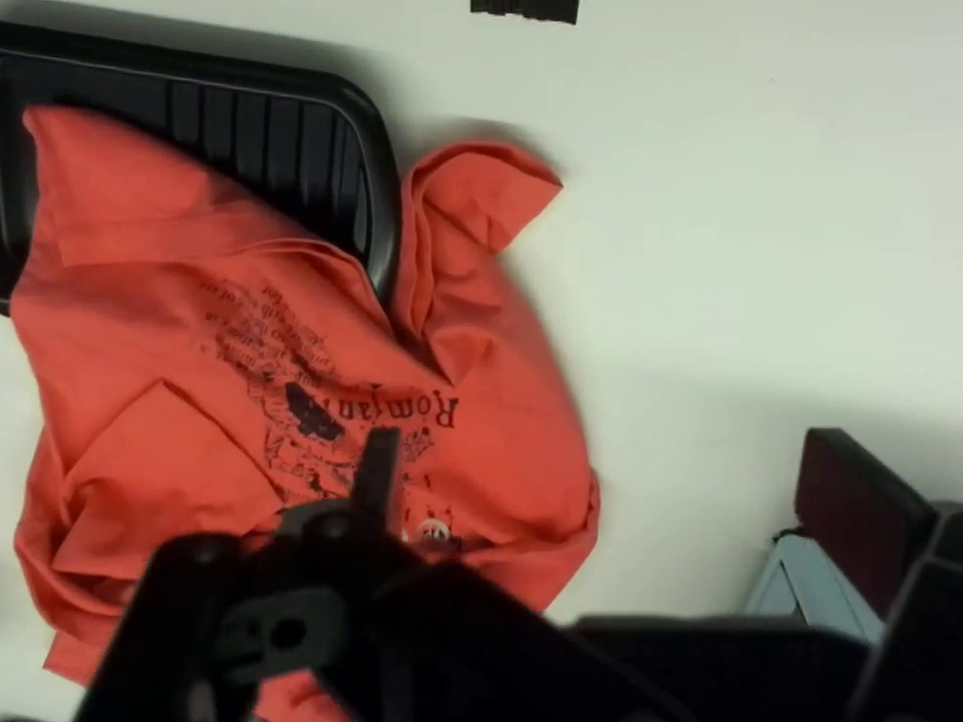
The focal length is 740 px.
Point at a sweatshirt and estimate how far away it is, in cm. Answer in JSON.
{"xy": [500, 412], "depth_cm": 39.5}
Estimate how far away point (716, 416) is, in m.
0.411
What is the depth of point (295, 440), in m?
0.436
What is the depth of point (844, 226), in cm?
36.2
